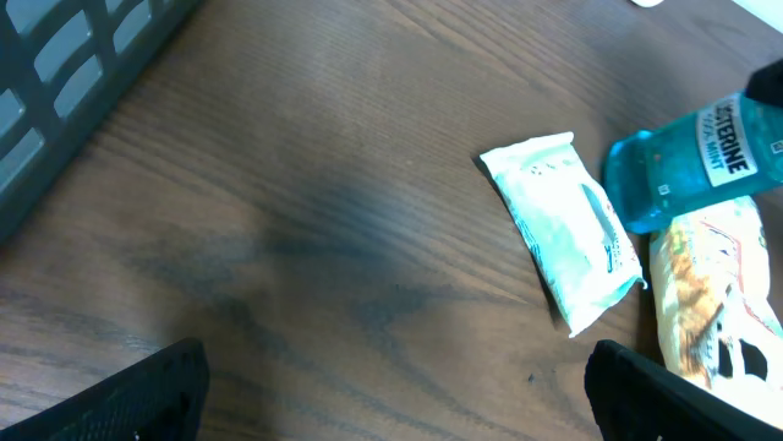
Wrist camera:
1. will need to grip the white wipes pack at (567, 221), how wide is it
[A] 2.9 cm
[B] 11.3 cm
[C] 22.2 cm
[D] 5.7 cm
D
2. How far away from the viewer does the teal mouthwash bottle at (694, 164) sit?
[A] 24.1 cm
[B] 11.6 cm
A
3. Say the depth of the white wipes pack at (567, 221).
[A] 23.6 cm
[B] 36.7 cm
A
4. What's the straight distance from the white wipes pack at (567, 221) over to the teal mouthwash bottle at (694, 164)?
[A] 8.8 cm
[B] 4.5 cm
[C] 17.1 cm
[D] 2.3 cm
A
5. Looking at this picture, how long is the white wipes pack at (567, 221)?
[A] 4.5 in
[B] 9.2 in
A
